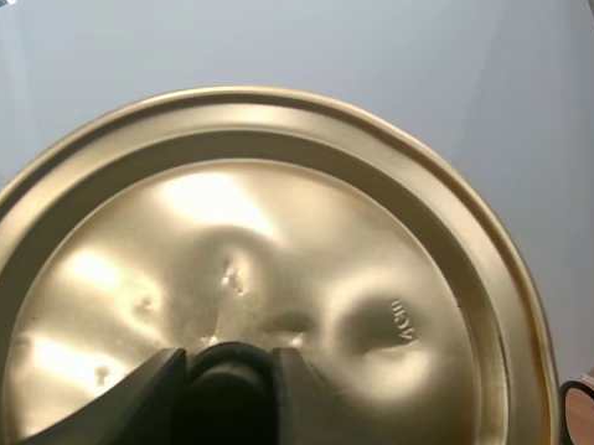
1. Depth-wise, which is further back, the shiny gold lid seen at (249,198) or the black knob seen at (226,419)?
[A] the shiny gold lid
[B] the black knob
[A] the shiny gold lid
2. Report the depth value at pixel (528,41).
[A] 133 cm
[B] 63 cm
[B] 63 cm
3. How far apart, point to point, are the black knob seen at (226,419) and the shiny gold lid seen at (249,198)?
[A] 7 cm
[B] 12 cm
[A] 7 cm
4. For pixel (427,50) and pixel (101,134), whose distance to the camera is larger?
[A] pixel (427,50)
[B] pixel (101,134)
[A] pixel (427,50)
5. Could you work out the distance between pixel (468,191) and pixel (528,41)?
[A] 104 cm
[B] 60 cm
[B] 60 cm
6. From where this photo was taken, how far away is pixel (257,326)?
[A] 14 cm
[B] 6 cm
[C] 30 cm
[A] 14 cm
